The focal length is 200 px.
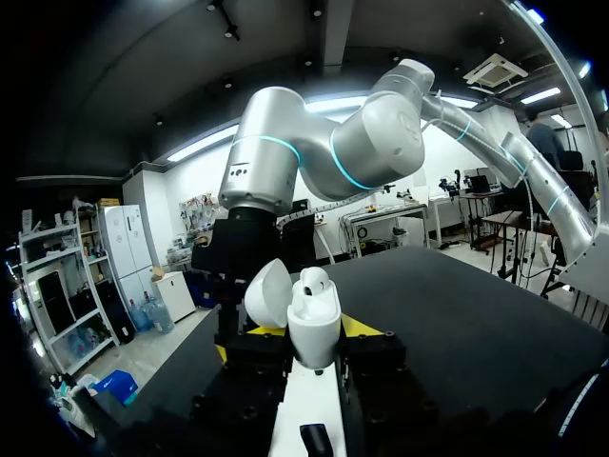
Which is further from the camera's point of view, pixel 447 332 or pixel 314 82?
pixel 314 82

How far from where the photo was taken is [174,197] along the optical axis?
309.2 cm

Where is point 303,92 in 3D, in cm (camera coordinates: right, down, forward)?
(-23.0, -218.5, 240.1)

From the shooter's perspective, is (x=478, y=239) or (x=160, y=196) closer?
(x=478, y=239)

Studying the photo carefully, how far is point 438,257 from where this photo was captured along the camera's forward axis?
50.3 centimetres

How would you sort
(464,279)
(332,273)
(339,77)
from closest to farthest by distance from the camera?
(464,279)
(332,273)
(339,77)

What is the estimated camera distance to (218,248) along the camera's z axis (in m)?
0.205

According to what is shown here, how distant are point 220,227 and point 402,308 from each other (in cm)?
31.9

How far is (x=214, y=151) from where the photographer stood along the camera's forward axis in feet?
9.812

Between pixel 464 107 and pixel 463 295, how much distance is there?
439.5 centimetres

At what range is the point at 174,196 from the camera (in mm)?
3089

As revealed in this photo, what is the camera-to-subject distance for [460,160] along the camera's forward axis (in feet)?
9.238

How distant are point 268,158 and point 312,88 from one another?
3074mm

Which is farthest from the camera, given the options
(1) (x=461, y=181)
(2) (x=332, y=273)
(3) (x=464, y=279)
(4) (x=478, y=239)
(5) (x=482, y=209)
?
(1) (x=461, y=181)

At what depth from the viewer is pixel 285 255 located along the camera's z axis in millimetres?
2030

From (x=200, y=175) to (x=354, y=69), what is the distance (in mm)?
3172

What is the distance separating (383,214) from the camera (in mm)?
2206

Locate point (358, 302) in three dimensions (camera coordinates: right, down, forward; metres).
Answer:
(0.082, 0.130, 0.397)

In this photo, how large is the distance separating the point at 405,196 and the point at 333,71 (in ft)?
7.050

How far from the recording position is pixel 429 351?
20.3 cm

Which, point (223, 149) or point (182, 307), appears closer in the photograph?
point (182, 307)

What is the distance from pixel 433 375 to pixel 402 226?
124.39 inches

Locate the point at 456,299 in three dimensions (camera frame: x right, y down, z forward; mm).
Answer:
(250, 108, 291)
